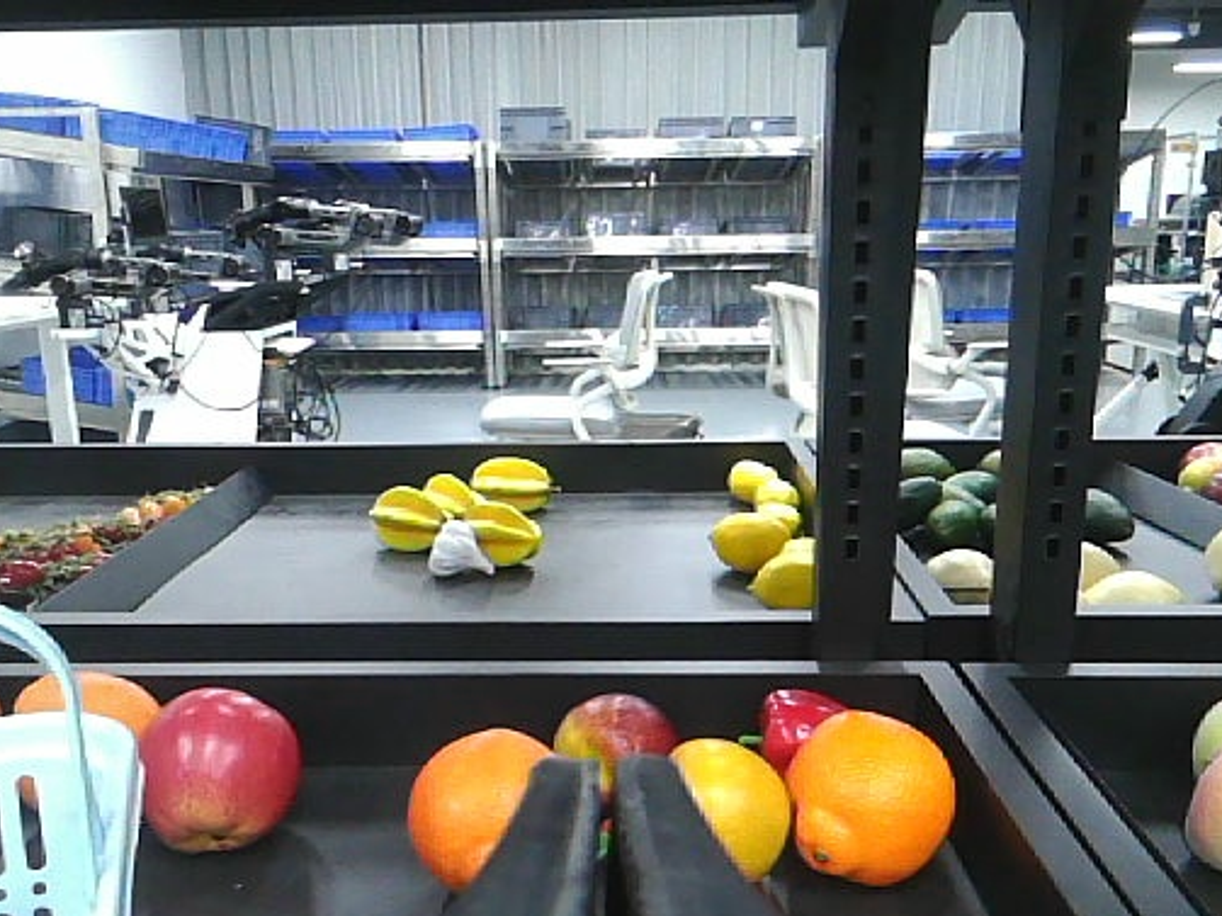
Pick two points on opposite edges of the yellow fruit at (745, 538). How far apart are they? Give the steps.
Physical size ≈ 6.7 cm
Edge pixels: (722, 562), (769, 516)
Size in the image = √((769 - 722)² + (562 - 516)²) = 66 px
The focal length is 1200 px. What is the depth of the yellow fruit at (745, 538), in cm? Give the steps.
Distance = focal length · physical size / size in the image = 1200 · 6.7 / 66 = 121.8 cm
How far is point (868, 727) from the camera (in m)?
0.681
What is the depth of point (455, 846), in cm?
63.8
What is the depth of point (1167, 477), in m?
1.518
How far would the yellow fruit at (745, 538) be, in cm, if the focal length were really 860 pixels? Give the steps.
Distance = focal length · physical size / size in the image = 860 · 6.7 / 66 = 87.3 cm
